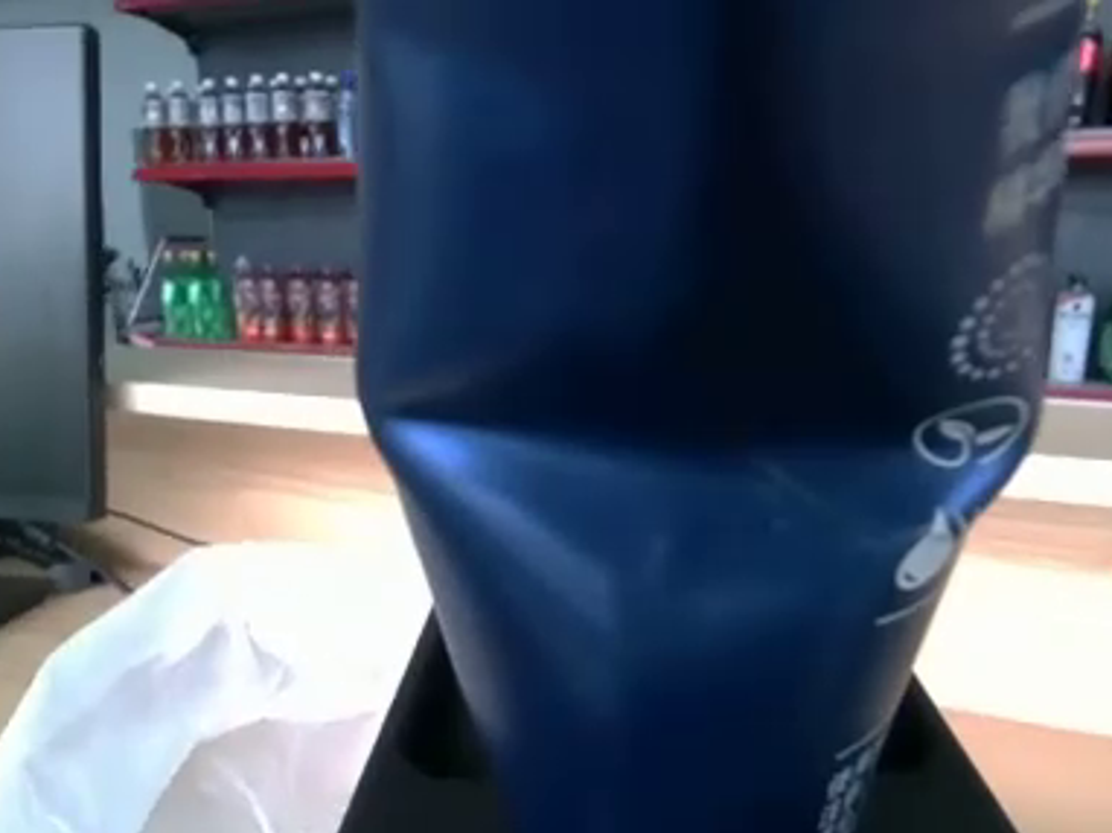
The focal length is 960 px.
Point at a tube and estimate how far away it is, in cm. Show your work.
Location: (714, 438)
Edges: (388, 466), (1017, 466)
Apparent size = 1017 - 388 = 629 px
Actual size ≈ 3.5 cm
Depth = focal length * actual size / apparent size = 960 * 3.5 / 629 = 5.3 cm
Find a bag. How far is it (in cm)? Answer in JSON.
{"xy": [190, 761], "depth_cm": 44.3}
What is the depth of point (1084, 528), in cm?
47.9
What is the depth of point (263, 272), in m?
2.159
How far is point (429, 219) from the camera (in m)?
0.048
